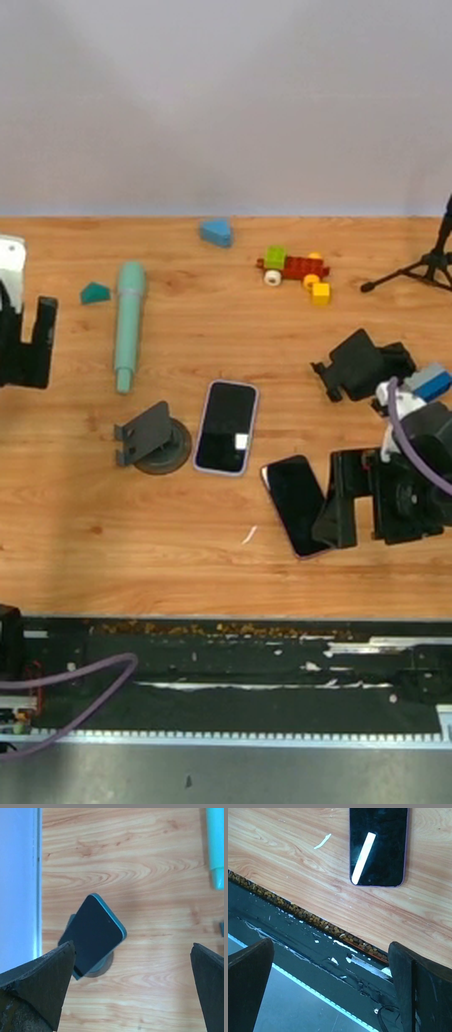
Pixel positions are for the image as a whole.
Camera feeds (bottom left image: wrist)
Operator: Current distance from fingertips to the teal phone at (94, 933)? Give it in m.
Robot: about 0.127 m
